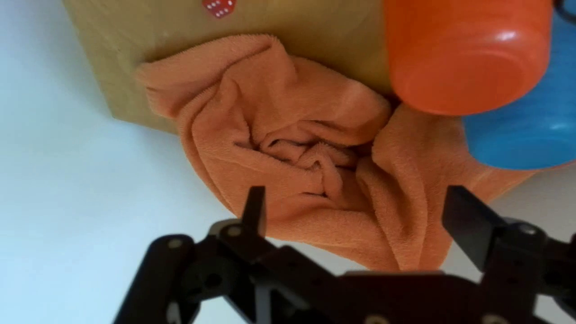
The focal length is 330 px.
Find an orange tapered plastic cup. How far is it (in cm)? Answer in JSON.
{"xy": [469, 45], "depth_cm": 11.8}
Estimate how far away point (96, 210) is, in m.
0.447
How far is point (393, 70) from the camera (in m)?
0.143
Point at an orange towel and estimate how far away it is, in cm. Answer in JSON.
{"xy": [282, 123], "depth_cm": 27.2}
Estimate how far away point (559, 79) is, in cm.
15.8
